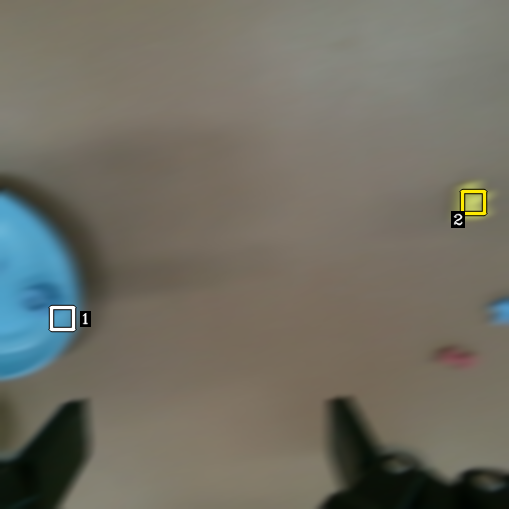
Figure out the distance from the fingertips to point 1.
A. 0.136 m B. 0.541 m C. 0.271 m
C.
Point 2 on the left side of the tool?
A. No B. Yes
A.
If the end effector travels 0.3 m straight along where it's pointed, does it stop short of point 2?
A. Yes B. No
B.
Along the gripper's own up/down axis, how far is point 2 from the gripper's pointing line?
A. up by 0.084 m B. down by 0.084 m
A.
